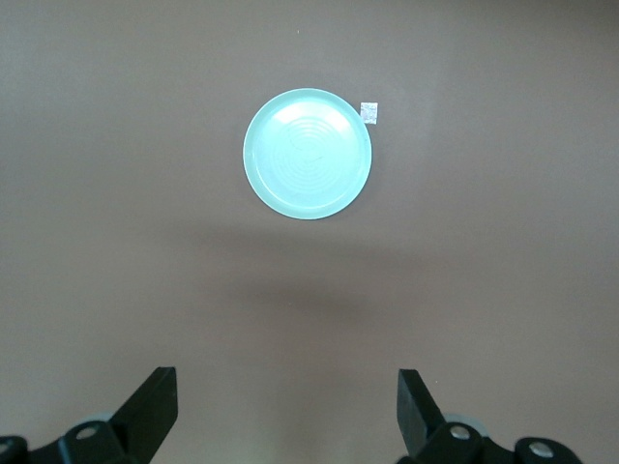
How far into the scene is the small white tag at [368, 112], counting from the camera? Answer in metres. Round it. Just the number.
0.54

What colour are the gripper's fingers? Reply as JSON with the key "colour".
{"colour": "black"}

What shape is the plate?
The plate is round.

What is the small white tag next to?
The plate

